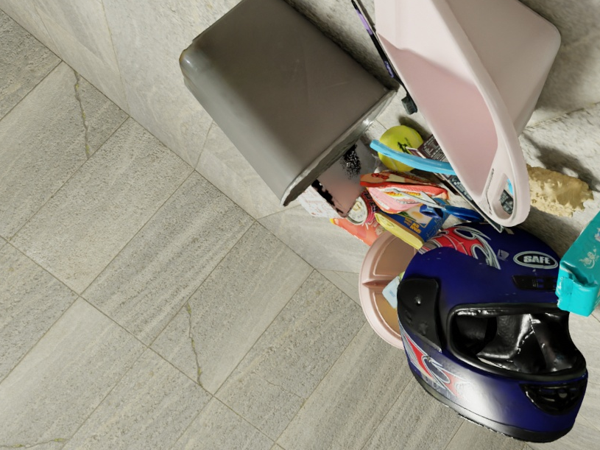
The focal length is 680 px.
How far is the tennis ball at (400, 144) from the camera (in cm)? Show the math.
Edges: (400, 125), (400, 172)
Real size across the view ≈ 6.6 cm
Size in pixels = 172 - 125 = 47 px
Distance = focal length · real size / size in pixels = 680 · 6.6 / 47 = 95.5 cm
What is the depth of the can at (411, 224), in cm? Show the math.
Edges: (374, 216), (447, 216)
Real size across the view ≈ 12.2 cm
Size in pixels = 447 - 374 = 73 px
Distance = focal length · real size / size in pixels = 680 · 12.2 / 73 = 113.6 cm
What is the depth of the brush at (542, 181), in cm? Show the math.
Edges: (372, 143), (583, 207)
Real size across the view ≈ 24.4 cm
Size in pixels = √((583 - 372)² + (207 - 143)²) = 220 px
Distance = focal length · real size / size in pixels = 680 · 24.4 / 220 = 75.4 cm
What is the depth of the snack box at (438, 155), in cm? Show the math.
Edges: (408, 147), (504, 231)
Real size across the view ≈ 16.0 cm
Size in pixels = √((504 - 408)² + (231 - 147)²) = 128 px
Distance = focal length · real size / size in pixels = 680 · 16.0 / 128 = 85.0 cm
